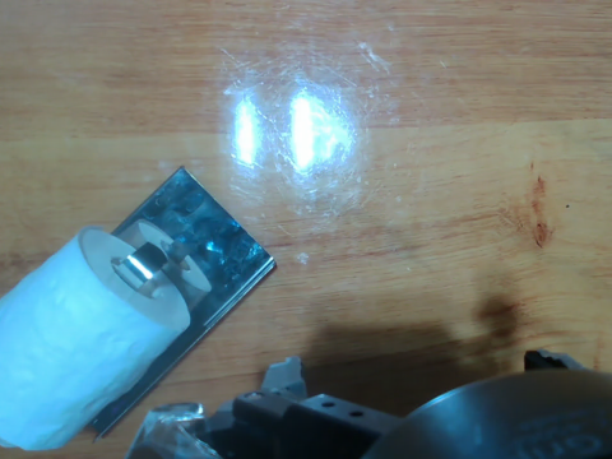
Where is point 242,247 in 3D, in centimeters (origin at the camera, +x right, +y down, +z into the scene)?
(-4.6, 1.3, 41.9)

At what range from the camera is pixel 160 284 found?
0.377 metres

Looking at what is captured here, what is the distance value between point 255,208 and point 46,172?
6.11 inches

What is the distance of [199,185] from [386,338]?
17.7 cm

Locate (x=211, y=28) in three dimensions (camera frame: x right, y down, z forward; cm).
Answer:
(-6.9, -14.6, 42.3)

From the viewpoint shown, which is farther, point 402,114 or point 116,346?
point 402,114

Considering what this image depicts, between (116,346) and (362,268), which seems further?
(362,268)

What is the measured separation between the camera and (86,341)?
1.037 feet

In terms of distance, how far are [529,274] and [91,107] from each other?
344mm

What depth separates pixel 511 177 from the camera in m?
0.423

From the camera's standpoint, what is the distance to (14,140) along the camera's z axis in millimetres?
426

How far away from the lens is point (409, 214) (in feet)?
1.392

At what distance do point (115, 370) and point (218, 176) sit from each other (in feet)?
0.520

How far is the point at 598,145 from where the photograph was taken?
0.422m

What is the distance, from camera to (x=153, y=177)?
426mm

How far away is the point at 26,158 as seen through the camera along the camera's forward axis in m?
0.426

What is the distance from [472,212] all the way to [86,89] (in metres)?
0.296

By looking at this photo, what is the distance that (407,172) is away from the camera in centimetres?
42.4

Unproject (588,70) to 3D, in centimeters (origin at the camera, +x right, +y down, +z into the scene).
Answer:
(20.5, -11.5, 42.1)

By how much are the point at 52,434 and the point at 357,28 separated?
0.334m

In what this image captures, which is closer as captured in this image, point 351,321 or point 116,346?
point 116,346
